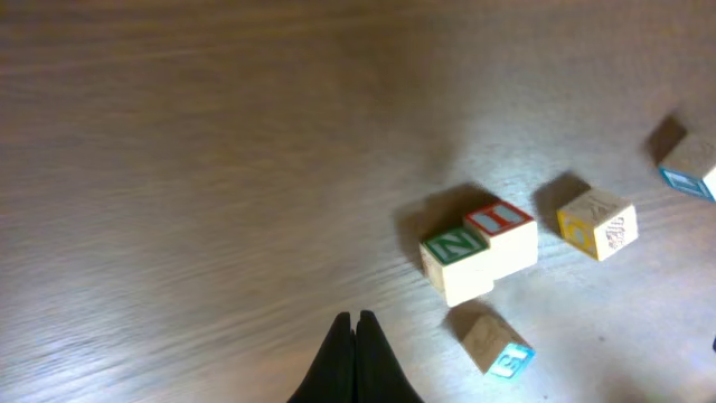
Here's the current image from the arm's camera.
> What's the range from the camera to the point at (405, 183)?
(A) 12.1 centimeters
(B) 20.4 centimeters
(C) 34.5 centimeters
(B) 20.4 centimeters
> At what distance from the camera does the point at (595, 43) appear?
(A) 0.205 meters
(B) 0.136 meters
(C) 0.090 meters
(A) 0.205 meters
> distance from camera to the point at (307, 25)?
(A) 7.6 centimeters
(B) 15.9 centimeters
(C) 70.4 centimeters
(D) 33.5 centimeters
(B) 15.9 centimeters
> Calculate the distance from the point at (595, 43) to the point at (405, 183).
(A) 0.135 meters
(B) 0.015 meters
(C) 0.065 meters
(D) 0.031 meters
(A) 0.135 meters
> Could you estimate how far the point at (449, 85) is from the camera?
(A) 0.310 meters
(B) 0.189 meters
(B) 0.189 meters
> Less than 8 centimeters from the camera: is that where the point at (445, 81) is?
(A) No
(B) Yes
(A) No
